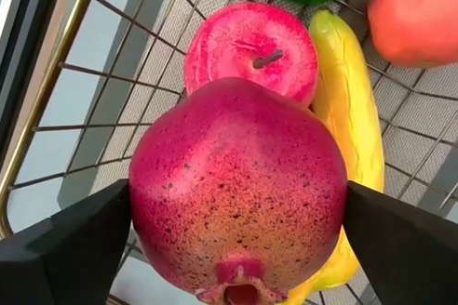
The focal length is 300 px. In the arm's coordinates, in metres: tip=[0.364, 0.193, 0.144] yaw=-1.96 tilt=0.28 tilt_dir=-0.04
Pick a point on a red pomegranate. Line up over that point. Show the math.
Red pomegranate: at (236, 184)
Going straight down, the gripper lands at: (237, 193)
Offset right in the picture ≈ 0.001 m
Offset up in the picture ≈ 0.009 m
Picture right, in the arm's axes = (cos(yaw), sin(yaw)) = (cos(-1.96), sin(-1.96)) = (-0.379, -0.925)
Picture up, in the arm's axes = (-sin(yaw), cos(yaw)) = (0.925, -0.379)
Move = offset right * picture right + offset up * picture up = 0.001 * (-0.379, -0.925) + 0.009 * (0.925, -0.379) = (0.008, -0.004) m
Goal = tip + move = (0.364, 0.193) + (0.008, -0.004) = (0.372, 0.189) m
Length of the move = sqrt(0.008^2 + (-0.004)^2) = 0.009 m
Lined up before moving (within 0.02 m)? 0.009 < 0.02, so yes
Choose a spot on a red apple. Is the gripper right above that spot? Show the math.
Red apple: at (253, 48)
Going straight down, the gripper lands at: (237, 193)
Offset right in the picture ≈ 0.008 m
Offset up in the picture ≈ 0.062 m
Picture right, in the arm's axes = (cos(yaw), sin(yaw)) = (cos(-1.96), sin(-1.96)) = (-0.379, -0.925)
Picture up, in the arm's axes = (-sin(yaw), cos(yaw)) = (0.925, -0.379)
Move = offset right * picture right + offset up * picture up = 0.008 * (-0.379, -0.925) + 0.062 * (0.925, -0.379) = (0.054, -0.031) m
Goal = tip + move = (0.364, 0.193) + (0.054, -0.031) = (0.418, 0.162) m
Length of the move = sqrt(0.054^2 + (-0.031)^2) = 0.062 m
Lined up (within 0.02 m)? 0.062 >= 0.02, so no
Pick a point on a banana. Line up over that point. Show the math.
Banana: at (354, 110)
Going straight down, the gripper lands at: (237, 193)
Offset right in the picture ≈ 0.072 m
Offset up in the picture ≈ 0.031 m
Picture right, in the arm's axes = (cos(yaw), sin(yaw)) = (cos(-1.96), sin(-1.96)) = (-0.379, -0.925)
Picture up, in the arm's axes = (-sin(yaw), cos(yaw)) = (0.925, -0.379)
Move = offset right * picture right + offset up * picture up = 0.072 * (-0.379, -0.925) + 0.031 * (0.925, -0.379) = (0.001, -0.078) m
Goal = tip + move = (0.364, 0.193) + (0.001, -0.078) = (0.365, 0.115) m
Length of the move = sqrt(0.001^2 + (-0.078)^2) = 0.078 m
Lined up before moving (within 0.02 m)? 0.078 >= 0.02, so no
